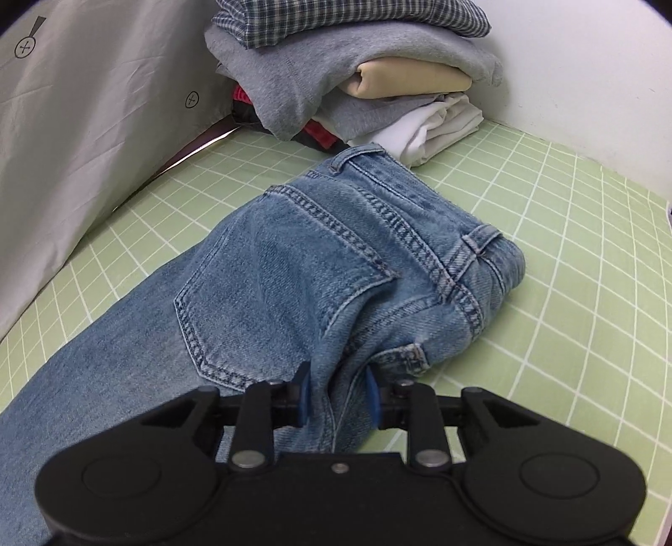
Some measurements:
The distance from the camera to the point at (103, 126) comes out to 25 cm.
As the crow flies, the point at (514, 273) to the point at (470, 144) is 26 cm.
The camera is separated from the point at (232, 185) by 33 cm.
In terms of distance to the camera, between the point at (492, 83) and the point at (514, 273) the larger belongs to the point at (492, 83).
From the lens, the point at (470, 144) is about 36 cm away.
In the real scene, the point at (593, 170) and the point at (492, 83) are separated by 19 cm, point to point.
